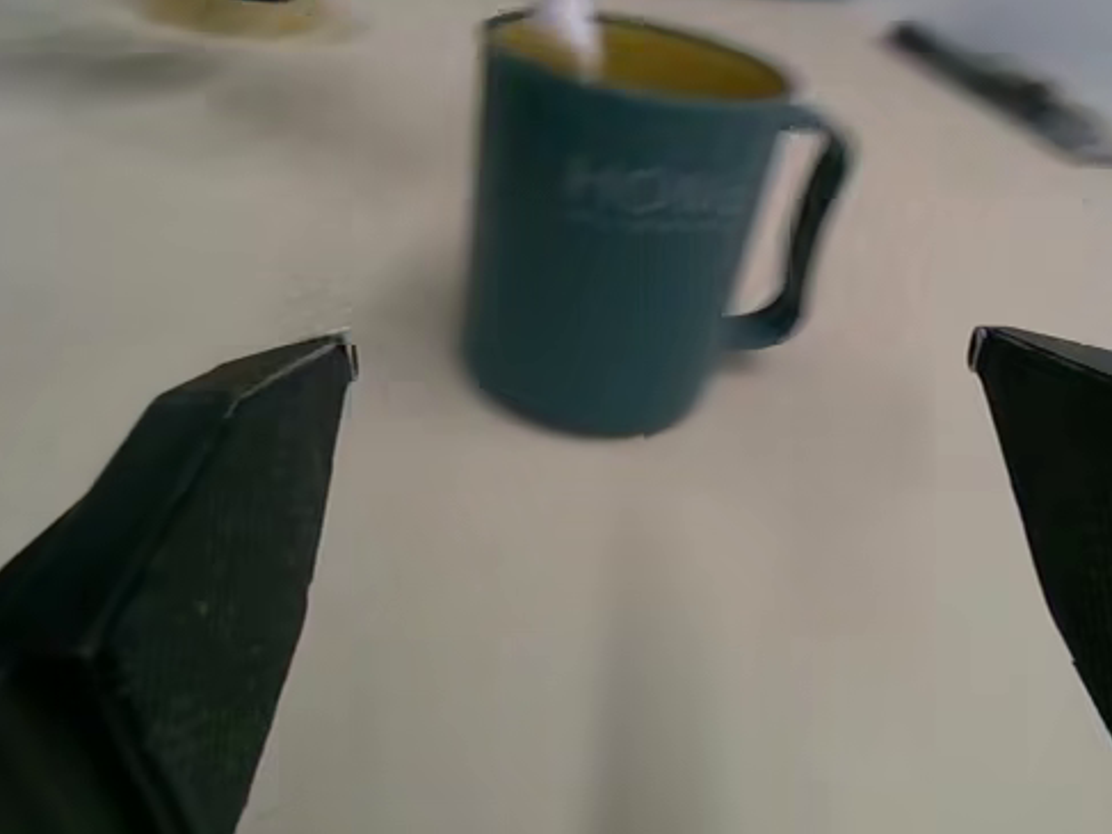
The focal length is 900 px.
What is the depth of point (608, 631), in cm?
18.8
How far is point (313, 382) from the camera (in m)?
0.090
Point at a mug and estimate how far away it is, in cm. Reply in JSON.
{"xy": [610, 234], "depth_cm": 20.1}
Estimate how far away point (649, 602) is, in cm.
19.7
